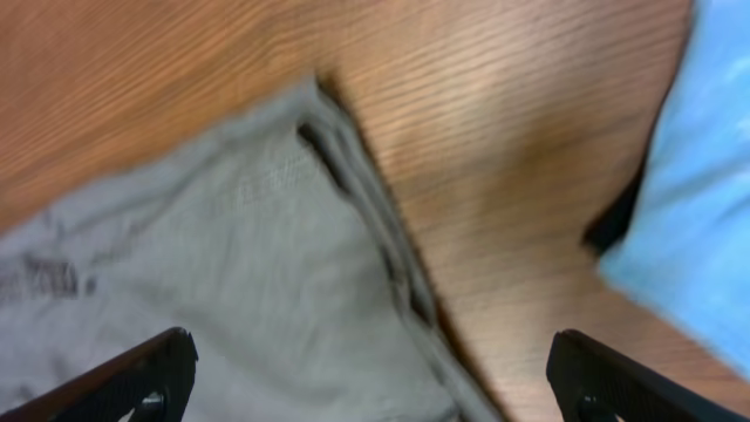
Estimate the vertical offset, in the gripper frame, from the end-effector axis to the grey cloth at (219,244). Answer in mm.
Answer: down 52
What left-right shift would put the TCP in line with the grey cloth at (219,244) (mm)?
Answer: left 100
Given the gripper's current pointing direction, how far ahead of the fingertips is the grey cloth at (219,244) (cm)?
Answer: 14.3
